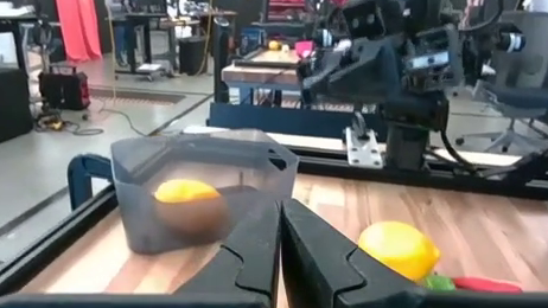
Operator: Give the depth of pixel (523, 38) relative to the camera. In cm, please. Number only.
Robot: 132.3
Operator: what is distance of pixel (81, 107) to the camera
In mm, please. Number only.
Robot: 3921
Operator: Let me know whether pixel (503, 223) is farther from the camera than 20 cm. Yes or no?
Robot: Yes
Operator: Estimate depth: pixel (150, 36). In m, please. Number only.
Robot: 5.438
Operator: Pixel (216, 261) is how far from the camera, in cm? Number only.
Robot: 6.8
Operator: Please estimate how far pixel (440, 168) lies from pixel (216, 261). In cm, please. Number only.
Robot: 58.9
